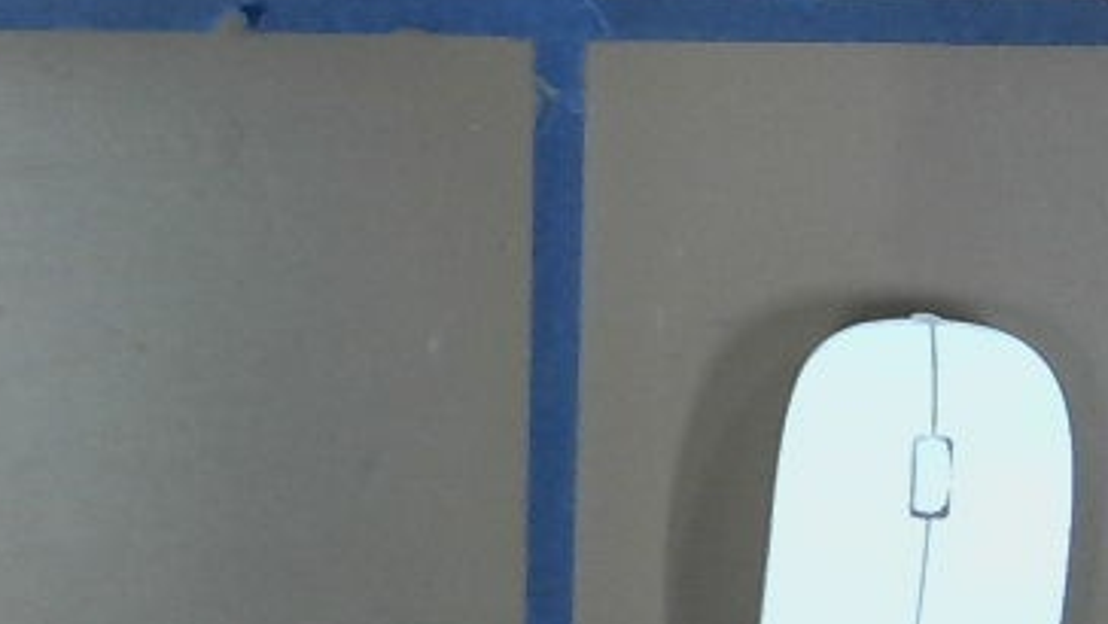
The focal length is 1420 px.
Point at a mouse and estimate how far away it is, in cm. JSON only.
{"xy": [920, 525], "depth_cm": 26.6}
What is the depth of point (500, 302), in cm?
26.1
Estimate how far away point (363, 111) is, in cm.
25.1
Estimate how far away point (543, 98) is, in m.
0.252
